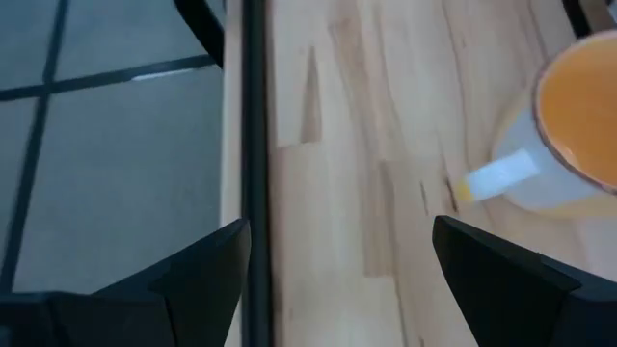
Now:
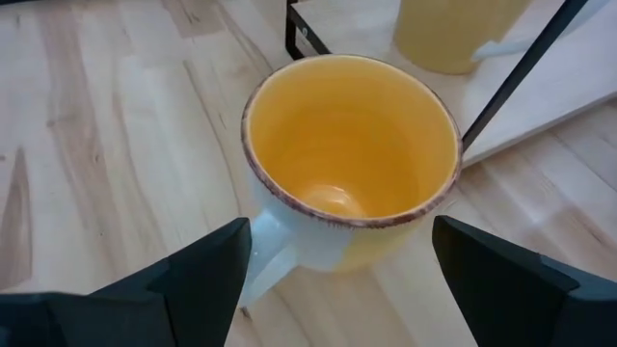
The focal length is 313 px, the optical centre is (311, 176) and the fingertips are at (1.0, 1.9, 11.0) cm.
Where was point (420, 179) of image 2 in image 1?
out of view
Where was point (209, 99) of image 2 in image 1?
[456, 26]
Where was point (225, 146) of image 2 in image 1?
[463, 78]
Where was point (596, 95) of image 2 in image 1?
out of view
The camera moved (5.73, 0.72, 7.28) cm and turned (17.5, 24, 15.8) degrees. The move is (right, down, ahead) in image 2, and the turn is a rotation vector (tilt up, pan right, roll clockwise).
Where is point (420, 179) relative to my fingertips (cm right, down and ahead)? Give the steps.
Same point in image 1: out of view, so can't triangulate
Depth by eye ≈ 11.7 cm
Right of the camera = (x − centre x) × depth ÷ focal length = (420 − 311) × 11.7 ÷ 313 = 4.1 cm
Down from the camera = (y − centre y) × depth ÷ focal length = (179 − 176) × 11.7 ÷ 313 = 0.1 cm
From the fingertips = (right, down, depth) − fingertips = (4.1, 0.1, 11.7) − (1.0, 1.9, 11.0) = (3.1, -1.8, 0.7) cm
Between the fingers? maybe
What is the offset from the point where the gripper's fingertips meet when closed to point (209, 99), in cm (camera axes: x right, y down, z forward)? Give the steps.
Same point in image 1: (456, 26)
Lens distortion: small
Corrected for the turn = (456, 26) rotated by (-17.5, -24, -15.8) degrees = (284, 126)
Disparity in x = 284 − 209 = 75 px
Pixels from centre = 284 − 311 = -27 px
Depth = (focal length × move right − pixels from centre × move ahead) ÷ disparity = (313 × 5.73 − (-27) × 7.28) ÷ 75 = (1793.49 − (-196.56)) ÷ 75 = 1990.05 ÷ 75 = 26.5 cm
Right of the camera = (x − centre x) × depth ÷ focal length = (209 − 311) × 26.5 ÷ 313 = -8.6 cm
Down from the camera = (y − centre y) × depth ÷ focal length = (99 − 176) × 26.5 ÷ 313 = -6.5 cm
From the fingertips = (right, down, depth) − fingertips = (-8.6, -6.5, 26.5) − (1.0, 1.9, 11.0) = (-9.6, -8.4, 15.5) cm
Between the fingers? no
